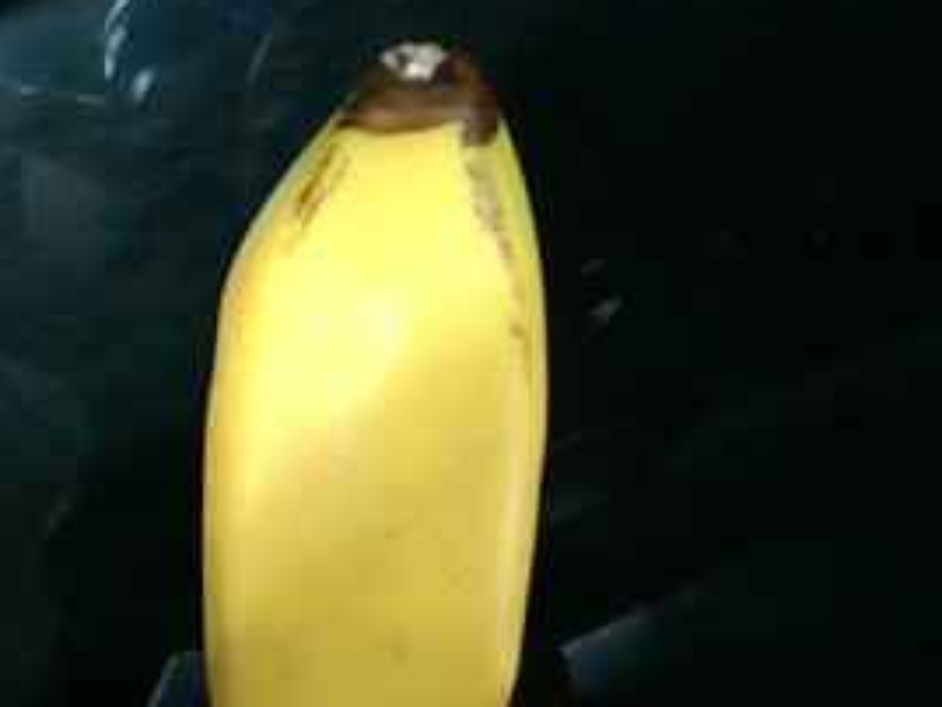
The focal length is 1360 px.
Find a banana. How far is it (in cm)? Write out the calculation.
Pixel: (383, 369)
Opposite edges: (203, 536), (532, 550)
Size in pixels = √((532 - 203)² + (550 - 536)²) = 329 px
Physical size ≈ 3.4 cm
Depth = focal length · physical size / size in pixels = 1360 · 3.4 / 329 = 14.1 cm
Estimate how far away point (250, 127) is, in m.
0.229
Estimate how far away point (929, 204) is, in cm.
25.1
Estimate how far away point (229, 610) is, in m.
0.140
